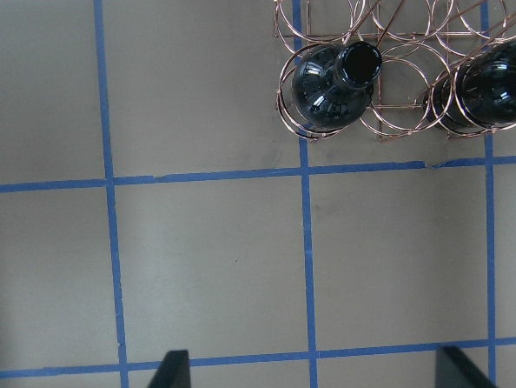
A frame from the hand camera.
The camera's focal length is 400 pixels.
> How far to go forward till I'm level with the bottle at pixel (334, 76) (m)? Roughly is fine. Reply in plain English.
The approach depth from the fingertips to the bottle at pixel (334, 76) is about 0.14 m.
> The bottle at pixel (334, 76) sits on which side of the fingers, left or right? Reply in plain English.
Horizontally, the bottle at pixel (334, 76) is offset from the gripper to the right.
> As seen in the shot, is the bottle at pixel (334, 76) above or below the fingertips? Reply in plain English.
In the shot, the bottle at pixel (334, 76) is above the fingertips.
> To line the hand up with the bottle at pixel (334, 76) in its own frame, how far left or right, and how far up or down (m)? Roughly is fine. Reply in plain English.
In the gripper's frame, pointing the fingers straight at the bottle at pixel (334, 76) calls for a shift of 0.03 m to the right and 0.13 m up.
